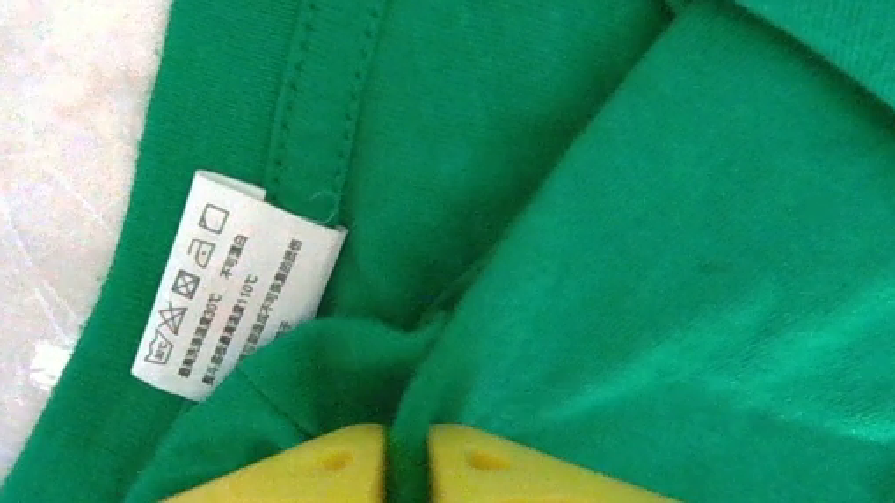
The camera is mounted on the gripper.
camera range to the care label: 9.1 cm
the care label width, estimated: 1.9 cm
